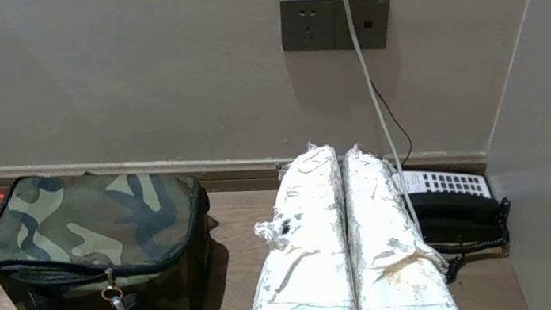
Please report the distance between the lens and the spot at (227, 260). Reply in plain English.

The photo places the spot at (227, 260) at a depth of 94.1 cm.

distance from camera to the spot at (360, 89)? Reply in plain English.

The depth of the spot at (360, 89) is 93.1 cm.

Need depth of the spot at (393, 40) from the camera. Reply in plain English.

The depth of the spot at (393, 40) is 87.1 cm.

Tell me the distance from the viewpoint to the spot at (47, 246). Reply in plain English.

Measured from the camera, the spot at (47, 246) is 76.3 cm away.

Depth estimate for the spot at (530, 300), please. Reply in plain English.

The distance between the lens and the spot at (530, 300) is 80.8 cm.

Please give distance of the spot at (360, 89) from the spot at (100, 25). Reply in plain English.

Going straight from the spot at (360, 89) to the spot at (100, 25) covers 45.4 cm.

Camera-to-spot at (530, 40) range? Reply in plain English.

The spot at (530, 40) appears at a camera distance of 81.6 cm.

